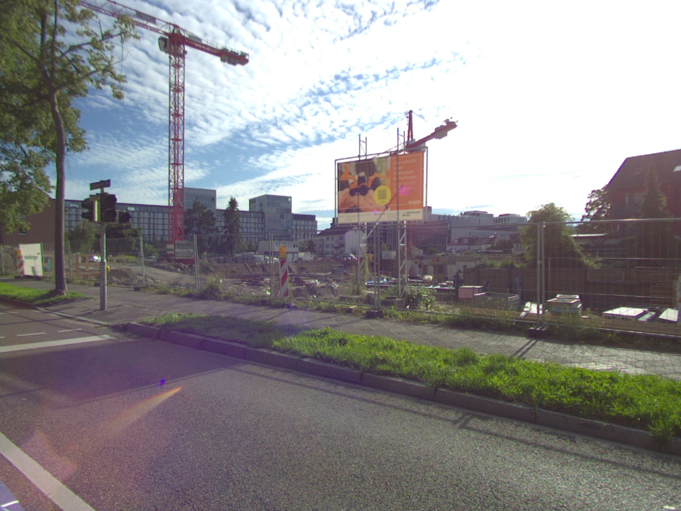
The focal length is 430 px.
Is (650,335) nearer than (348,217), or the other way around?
(650,335)

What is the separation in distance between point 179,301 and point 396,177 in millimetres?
7319

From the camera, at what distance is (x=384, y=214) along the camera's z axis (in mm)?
12798

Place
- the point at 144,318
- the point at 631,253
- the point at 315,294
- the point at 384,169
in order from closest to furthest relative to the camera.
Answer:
the point at 144,318, the point at 315,294, the point at 384,169, the point at 631,253

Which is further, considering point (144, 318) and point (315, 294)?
point (315, 294)

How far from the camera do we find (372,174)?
513 inches

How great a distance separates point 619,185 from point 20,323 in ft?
194

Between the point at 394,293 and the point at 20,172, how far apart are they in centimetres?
1791

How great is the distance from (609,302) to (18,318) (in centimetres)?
4059

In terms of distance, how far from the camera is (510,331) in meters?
8.18

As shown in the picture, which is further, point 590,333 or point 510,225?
point 510,225

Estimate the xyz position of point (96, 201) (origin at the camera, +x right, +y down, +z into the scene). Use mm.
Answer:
(-6527, -1403, 11009)

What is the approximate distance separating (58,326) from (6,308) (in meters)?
4.74

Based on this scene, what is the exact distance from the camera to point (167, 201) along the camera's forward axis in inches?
3068

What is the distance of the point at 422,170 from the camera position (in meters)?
12.2

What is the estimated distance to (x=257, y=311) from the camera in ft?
34.3

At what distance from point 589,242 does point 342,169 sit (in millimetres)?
41617

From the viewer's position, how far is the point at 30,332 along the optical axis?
27.5 ft

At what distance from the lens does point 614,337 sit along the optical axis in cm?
739

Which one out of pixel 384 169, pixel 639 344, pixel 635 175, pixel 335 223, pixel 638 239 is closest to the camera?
pixel 639 344

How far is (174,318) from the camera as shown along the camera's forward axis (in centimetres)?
896

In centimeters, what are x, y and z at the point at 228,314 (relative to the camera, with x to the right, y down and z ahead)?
(-266, 136, 996)

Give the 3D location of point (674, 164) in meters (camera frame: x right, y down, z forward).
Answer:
(37.28, -9.90, 50.21)
